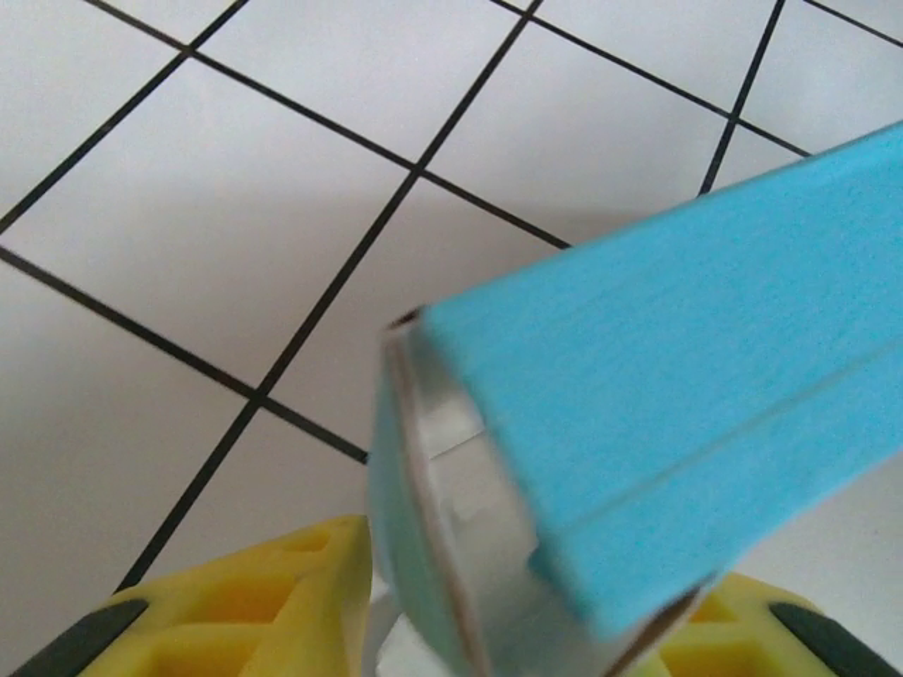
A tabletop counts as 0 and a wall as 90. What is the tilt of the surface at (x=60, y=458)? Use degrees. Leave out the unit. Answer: 0
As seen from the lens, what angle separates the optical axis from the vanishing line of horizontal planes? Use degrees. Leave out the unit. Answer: 67
